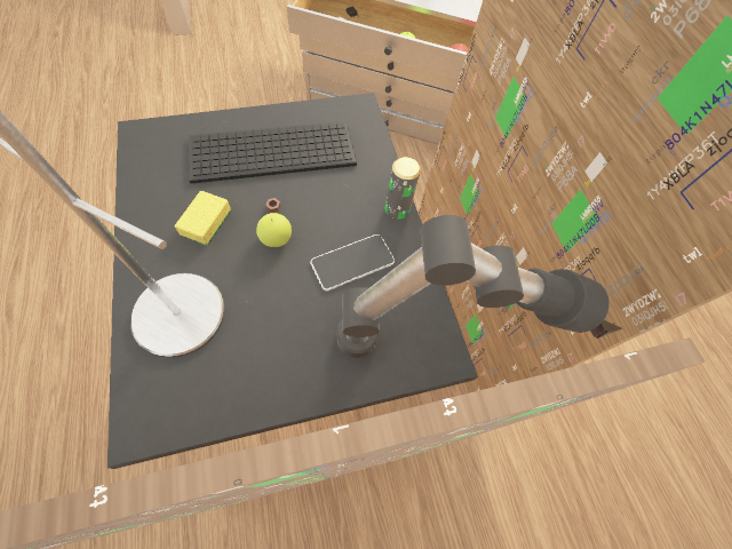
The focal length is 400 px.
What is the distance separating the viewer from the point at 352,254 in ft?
2.61

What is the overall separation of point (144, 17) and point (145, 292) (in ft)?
7.40

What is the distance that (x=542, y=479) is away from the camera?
1.31 meters

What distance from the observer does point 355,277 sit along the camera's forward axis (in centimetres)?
77.4

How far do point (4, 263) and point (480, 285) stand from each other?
182.9 cm

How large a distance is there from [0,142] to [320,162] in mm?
574

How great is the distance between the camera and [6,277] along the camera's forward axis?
1501 mm

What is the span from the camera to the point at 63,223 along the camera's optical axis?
1.62 meters

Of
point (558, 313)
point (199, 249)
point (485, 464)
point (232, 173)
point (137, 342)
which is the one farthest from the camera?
point (485, 464)

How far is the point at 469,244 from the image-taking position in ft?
1.45

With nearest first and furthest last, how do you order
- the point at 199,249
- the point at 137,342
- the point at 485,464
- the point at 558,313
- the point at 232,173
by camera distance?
1. the point at 558,313
2. the point at 137,342
3. the point at 199,249
4. the point at 232,173
5. the point at 485,464

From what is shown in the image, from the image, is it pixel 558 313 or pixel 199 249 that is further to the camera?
pixel 199 249

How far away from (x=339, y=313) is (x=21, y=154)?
49.8 cm

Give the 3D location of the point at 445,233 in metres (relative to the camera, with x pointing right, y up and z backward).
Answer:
(0.085, 0.044, -0.434)

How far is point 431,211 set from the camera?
4.726 feet

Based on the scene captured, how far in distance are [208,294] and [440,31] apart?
4.644ft

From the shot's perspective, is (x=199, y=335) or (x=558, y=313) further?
(x=199, y=335)

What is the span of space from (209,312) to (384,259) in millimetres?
338

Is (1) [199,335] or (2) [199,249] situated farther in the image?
(2) [199,249]

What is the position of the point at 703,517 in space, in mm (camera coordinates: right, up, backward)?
(1081, -777, -1294)

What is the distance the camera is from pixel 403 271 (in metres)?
0.49

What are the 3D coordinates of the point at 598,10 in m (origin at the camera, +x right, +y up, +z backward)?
(0.347, 0.393, -0.604)

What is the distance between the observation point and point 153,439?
24.85 inches
